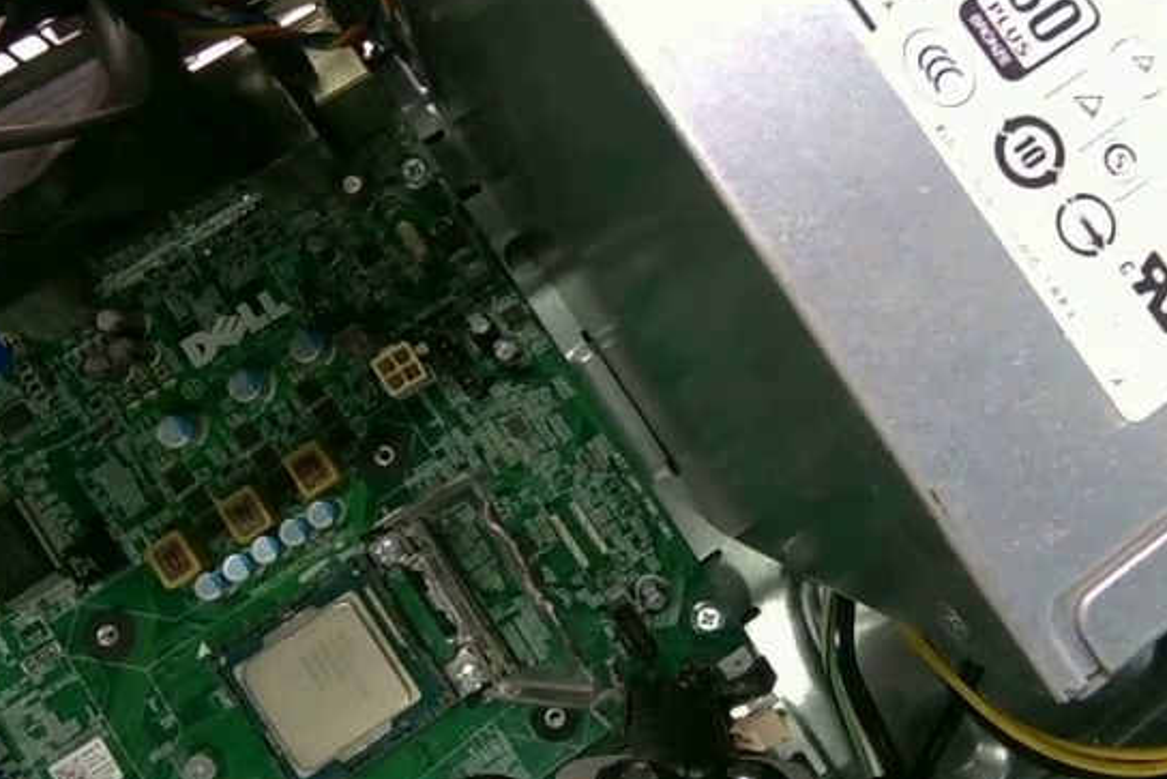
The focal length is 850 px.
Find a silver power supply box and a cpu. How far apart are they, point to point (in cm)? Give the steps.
Silver power supply box: pixel (904, 262), depth ≈ 7.4 cm
Cpu: pixel (329, 681), depth ≈ 19.5 cm
Offset across the image ≈ 12.5 cm
Depth offset = 19.5 − 7.4 = 12.1 cm
Straight-line distance = √(offset across the image² + depth offset²) = √(12.5² + 12.1²) = 17.4 cm
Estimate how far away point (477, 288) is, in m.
0.21
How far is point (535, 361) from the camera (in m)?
0.21
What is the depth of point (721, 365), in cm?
11.1
